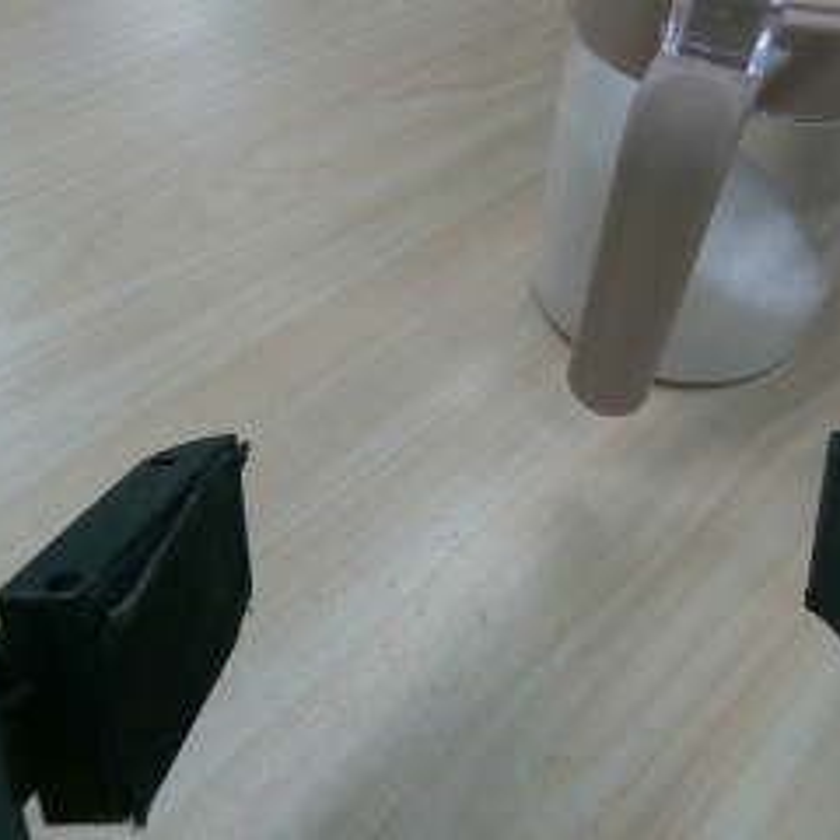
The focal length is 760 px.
Question: Planning a pinch grasp on the beige handle: how wide is it (cm)? Return JSON.
Answer: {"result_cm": 1.8}

Question: distance camera the beige handle
(in cm) Return JSON.
Answer: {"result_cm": 11.9}

Question: Along its longest axis, how long is the beige handle (cm)? Return JSON.
Answer: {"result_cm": 6.8}

